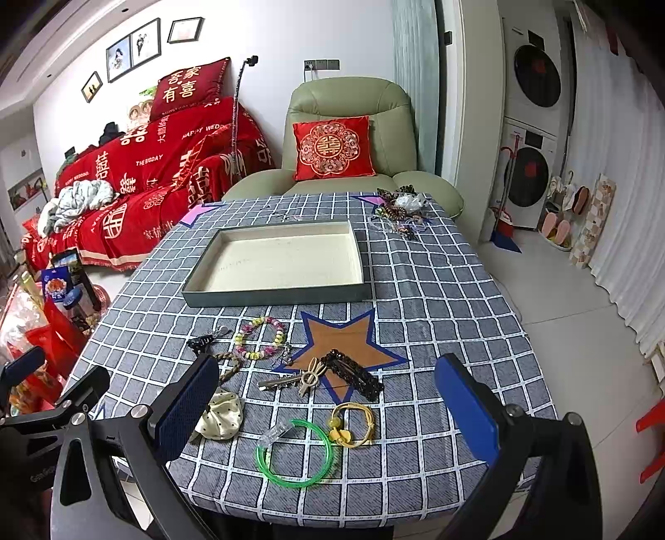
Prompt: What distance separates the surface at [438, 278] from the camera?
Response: Roughly 421 mm.

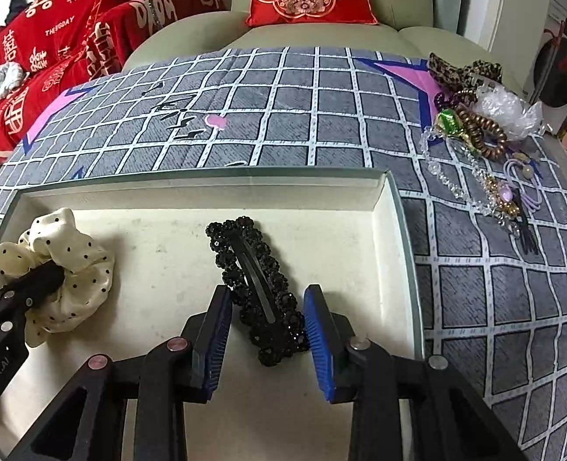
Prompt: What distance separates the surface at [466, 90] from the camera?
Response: Roughly 200 mm.

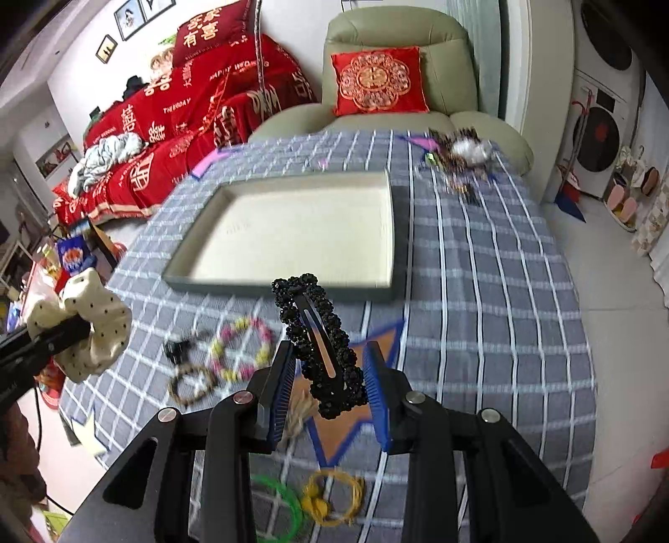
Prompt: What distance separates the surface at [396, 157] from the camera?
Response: Roughly 432 mm.

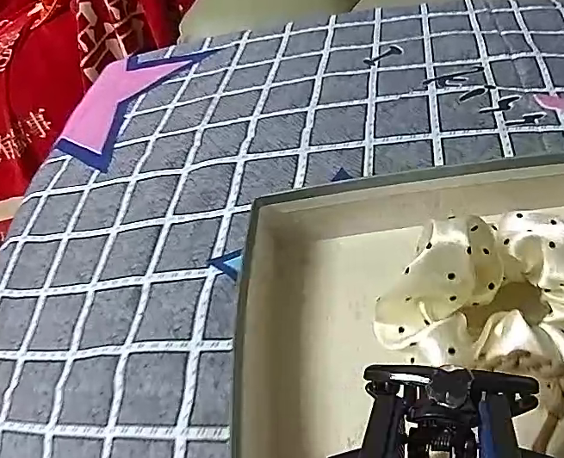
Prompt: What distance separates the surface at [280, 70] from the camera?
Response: Roughly 403 mm.

